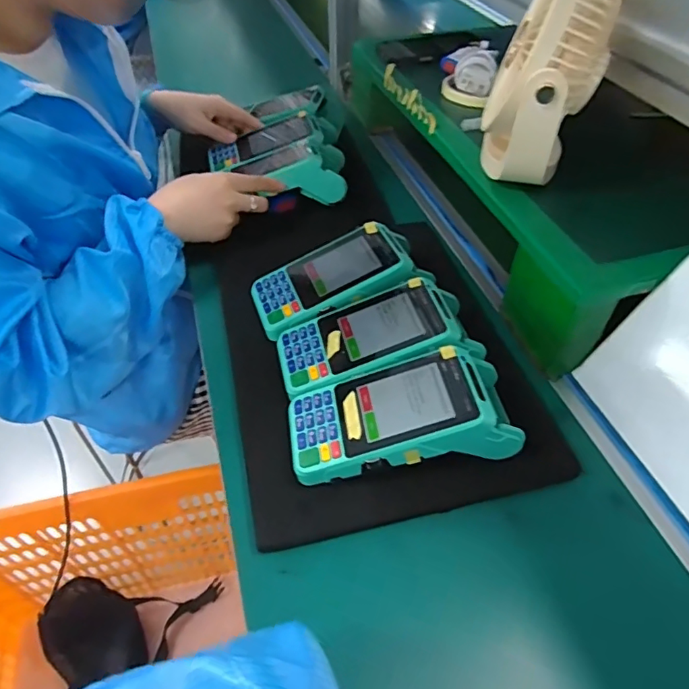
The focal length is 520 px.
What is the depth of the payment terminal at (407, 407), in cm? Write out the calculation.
Endpoints: (292, 468), (526, 436)
True size ~ 18.4 cm
Apparent size = sqrt((526 - 292)**2 + (468 - 436)**2) = 236 px
Depth = focal length * true size / apparent size = 520 * 18.4 / 236 = 40.5 cm
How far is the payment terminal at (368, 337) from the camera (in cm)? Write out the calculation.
Endpoints: (285, 386), (483, 345)
True size ~ 17.8 cm
Apparent size = sqrt((483 - 285)**2 + (386 - 345)**2) = 202 px
Depth = focal length * true size / apparent size = 520 * 17.8 / 202 = 45.8 cm
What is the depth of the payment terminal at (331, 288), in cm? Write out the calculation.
Endpoints: (257, 311), (408, 241)
True size ~ 16.5 cm
Apparent size = sqrt((408 - 257)**2 + (311 - 241)**2) = 166 px
Depth = focal length * true size / apparent size = 520 * 16.5 / 166 = 51.7 cm
